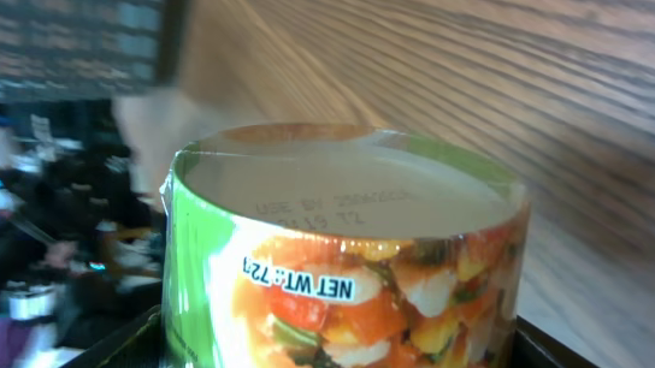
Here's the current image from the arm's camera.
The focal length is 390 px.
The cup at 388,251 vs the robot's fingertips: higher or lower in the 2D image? higher
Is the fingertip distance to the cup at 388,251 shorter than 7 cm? yes
